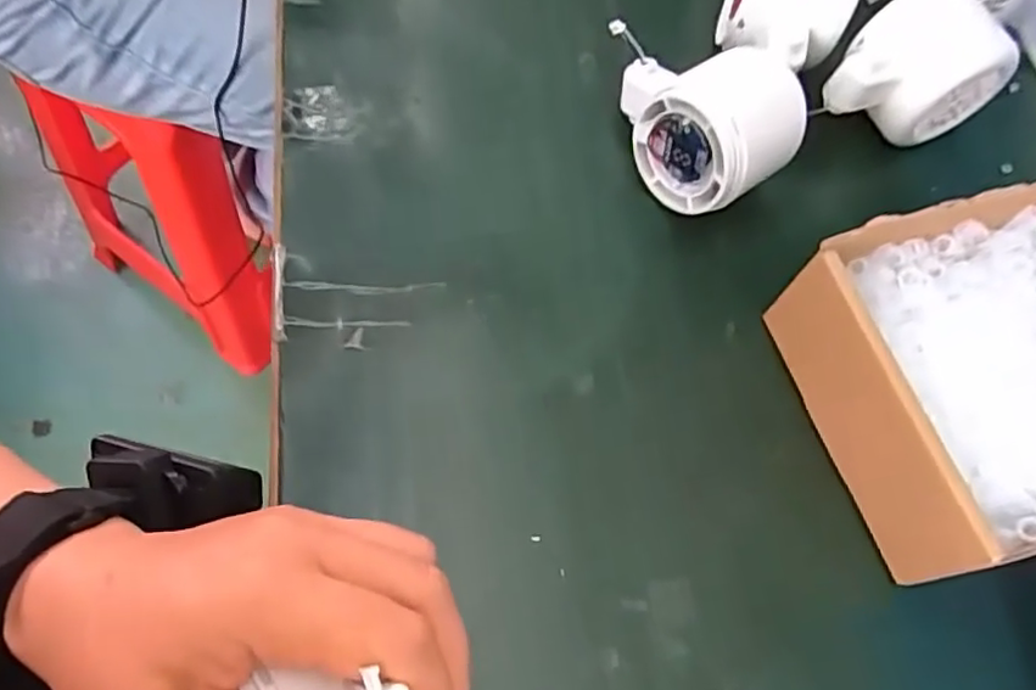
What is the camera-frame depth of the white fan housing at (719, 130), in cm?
33.0
